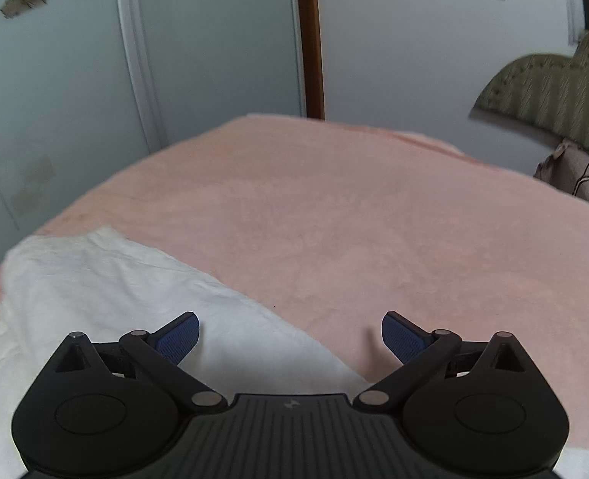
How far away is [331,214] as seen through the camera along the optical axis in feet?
0.909

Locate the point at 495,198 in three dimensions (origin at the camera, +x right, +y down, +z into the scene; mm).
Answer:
(253, -54, 292)

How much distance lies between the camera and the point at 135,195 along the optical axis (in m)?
0.321

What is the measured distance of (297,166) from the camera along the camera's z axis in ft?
1.150

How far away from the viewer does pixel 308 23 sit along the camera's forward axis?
3.424 ft

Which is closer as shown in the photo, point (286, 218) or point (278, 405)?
point (278, 405)

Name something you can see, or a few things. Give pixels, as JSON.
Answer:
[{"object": "pants", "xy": [103, 282]}, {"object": "padded olive headboard", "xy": [541, 87]}]

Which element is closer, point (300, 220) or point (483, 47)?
point (300, 220)

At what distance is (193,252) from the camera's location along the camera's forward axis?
0.245 m

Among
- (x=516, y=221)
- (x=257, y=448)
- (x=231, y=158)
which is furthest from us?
(x=231, y=158)

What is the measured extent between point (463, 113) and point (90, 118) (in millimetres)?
1284

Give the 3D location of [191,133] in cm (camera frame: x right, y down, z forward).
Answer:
(-33.0, -34.3, 83.0)

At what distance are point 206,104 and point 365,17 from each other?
79.6 centimetres

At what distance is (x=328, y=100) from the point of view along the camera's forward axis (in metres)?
1.307

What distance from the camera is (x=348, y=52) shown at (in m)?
1.082

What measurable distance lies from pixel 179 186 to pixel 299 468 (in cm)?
34.5

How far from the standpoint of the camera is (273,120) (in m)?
0.500

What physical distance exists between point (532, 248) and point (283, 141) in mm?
369
